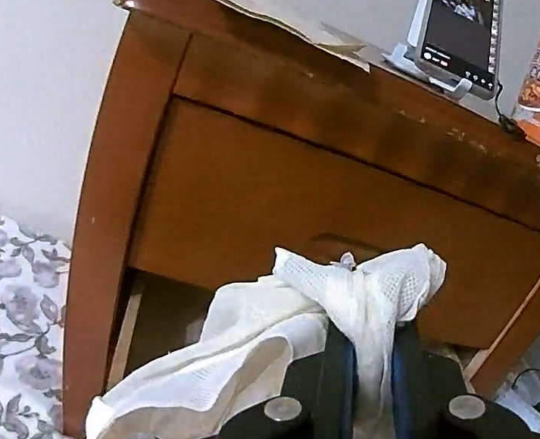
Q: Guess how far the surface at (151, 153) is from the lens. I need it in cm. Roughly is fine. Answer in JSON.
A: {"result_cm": 32}
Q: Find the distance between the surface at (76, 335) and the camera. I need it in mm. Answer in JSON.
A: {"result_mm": 398}
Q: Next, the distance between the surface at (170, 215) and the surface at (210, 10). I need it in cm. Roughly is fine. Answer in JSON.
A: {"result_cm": 16}
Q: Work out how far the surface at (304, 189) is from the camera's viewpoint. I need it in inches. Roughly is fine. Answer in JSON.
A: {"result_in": 14}
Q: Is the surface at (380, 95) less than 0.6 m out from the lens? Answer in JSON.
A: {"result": true}
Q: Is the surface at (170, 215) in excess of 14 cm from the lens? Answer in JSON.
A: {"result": true}
